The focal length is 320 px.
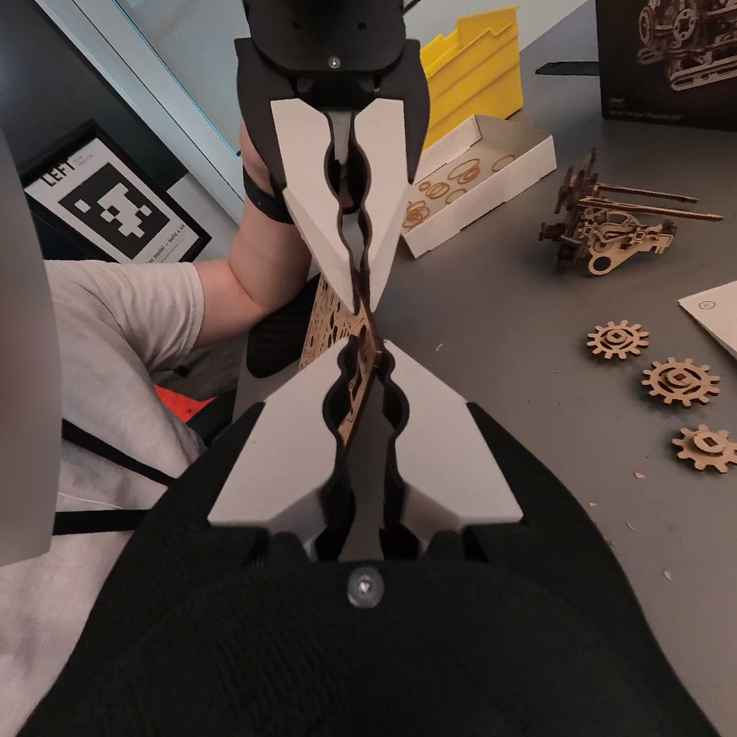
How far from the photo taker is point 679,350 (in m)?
0.177

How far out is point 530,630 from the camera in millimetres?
45

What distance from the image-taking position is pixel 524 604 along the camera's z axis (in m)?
0.048

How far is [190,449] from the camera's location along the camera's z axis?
35.7cm

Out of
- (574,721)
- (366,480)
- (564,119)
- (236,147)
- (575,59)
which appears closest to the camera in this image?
(574,721)

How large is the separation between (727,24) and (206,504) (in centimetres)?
39.9

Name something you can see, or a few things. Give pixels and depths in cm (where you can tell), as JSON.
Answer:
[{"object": "black kit box", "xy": [670, 56], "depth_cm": 24.5}, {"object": "part-built model", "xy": [605, 231], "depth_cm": 21.2}, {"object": "sheet", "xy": [324, 329]}, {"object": "yellow bin", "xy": [471, 68], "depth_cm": 39.7}]

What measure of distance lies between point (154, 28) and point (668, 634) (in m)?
3.238

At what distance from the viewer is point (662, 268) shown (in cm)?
20.9

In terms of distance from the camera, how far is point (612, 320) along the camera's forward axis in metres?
0.207

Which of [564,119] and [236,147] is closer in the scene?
[564,119]

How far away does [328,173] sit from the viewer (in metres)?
0.163

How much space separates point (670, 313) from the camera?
191 millimetres

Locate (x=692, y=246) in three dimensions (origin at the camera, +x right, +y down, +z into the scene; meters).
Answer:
(0.213, -0.080, 0.206)

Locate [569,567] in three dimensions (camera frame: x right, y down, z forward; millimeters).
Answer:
(36, 35, 56)

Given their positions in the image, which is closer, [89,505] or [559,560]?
[559,560]

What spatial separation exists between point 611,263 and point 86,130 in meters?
0.991

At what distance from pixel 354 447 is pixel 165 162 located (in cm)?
142.6
